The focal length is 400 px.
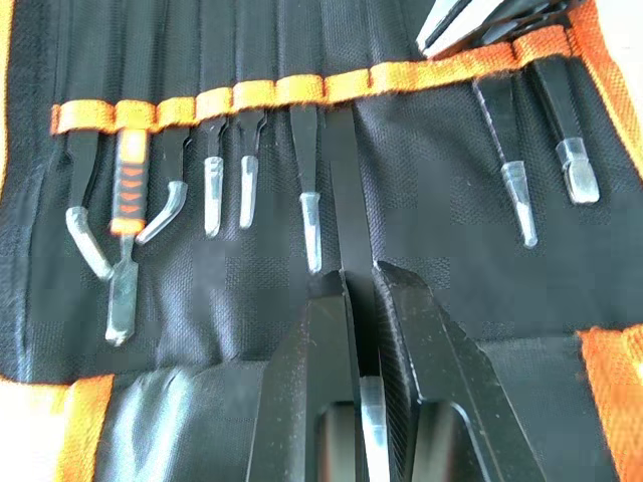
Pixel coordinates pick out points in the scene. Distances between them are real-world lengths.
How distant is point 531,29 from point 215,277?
13.1cm

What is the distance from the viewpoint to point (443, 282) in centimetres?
11.7

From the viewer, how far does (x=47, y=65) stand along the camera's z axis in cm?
14.7

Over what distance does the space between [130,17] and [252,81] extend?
0.193 ft

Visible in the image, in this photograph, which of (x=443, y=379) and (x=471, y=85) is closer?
(x=443, y=379)

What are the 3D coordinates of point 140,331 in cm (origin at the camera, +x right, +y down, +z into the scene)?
(-5.6, 2.8, 12.1)

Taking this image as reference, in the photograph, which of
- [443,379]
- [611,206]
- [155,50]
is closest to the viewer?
[443,379]

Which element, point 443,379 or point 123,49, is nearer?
point 443,379

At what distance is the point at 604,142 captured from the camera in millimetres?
116

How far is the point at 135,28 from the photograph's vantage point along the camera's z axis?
147mm

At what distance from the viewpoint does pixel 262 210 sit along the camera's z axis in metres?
0.127

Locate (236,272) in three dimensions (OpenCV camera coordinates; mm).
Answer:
(-26, 10, 120)

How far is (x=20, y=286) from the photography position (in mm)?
120

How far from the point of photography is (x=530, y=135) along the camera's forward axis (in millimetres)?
125

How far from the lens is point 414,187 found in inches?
4.83

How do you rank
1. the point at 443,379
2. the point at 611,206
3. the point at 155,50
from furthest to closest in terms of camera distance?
the point at 155,50 → the point at 611,206 → the point at 443,379

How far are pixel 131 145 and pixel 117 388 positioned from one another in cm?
7.9

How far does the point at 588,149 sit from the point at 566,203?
0.019m

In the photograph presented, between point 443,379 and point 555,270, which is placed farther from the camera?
point 555,270

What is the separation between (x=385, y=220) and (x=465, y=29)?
2.61 inches

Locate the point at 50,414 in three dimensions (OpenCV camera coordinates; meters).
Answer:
(-0.077, 0.050, 0.112)

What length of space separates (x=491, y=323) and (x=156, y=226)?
0.108 meters

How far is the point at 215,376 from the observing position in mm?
112
